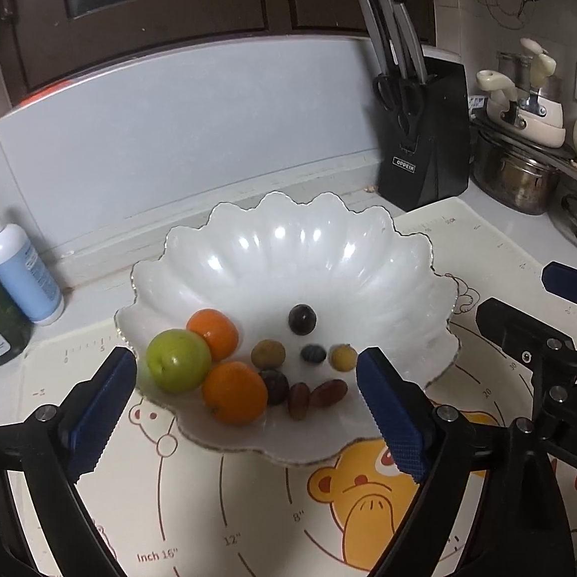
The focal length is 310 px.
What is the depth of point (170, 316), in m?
0.286
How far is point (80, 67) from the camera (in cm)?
28.8
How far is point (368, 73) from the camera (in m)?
0.368
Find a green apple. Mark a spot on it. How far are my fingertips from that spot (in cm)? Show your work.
Where the fingertips would meet: pixel (245, 346), depth ≈ 13.1 cm
Green apple: pixel (179, 356), depth ≈ 20.2 cm
Forward = object depth - fingertip depth = 20.2 - 13.1 = 7.1 cm
Right of the fingertips ≈ -4.6 cm
Down from the fingertips ≈ 2.7 cm
Distance = √(forward² + right² + down²) = √(7.1² + (-4.6)² + 2.7²) = 8.9 cm
